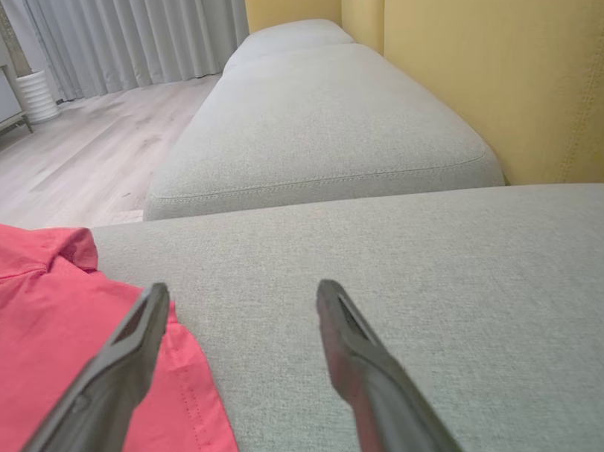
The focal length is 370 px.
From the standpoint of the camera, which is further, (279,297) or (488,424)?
(279,297)

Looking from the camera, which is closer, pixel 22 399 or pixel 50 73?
pixel 22 399

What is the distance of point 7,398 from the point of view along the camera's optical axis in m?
0.170

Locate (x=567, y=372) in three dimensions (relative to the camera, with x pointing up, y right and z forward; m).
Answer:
(-0.080, 0.142, 0.212)

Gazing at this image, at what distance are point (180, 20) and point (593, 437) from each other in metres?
3.798

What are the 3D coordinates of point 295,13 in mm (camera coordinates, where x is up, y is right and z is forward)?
(1366, -54, 2507)

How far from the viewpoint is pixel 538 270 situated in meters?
0.287

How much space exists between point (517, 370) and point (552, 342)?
3.3 cm

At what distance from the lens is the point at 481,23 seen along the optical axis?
686mm

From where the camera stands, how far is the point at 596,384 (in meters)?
0.206

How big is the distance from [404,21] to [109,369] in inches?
51.56

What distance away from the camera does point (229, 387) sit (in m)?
0.205

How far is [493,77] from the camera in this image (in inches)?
25.58

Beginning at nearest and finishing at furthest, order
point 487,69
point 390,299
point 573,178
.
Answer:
1. point 390,299
2. point 573,178
3. point 487,69

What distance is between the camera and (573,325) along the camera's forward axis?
0.241 metres

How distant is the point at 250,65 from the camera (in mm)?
1266

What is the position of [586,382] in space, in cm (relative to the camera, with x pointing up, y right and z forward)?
(-8.3, 14.9, 20.6)

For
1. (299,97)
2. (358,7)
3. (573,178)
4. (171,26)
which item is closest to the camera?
(573,178)

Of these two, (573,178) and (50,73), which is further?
(50,73)

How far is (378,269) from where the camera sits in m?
0.293

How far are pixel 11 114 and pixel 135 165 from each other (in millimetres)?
1561

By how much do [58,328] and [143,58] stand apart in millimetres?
3832

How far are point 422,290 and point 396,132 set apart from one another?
398 millimetres
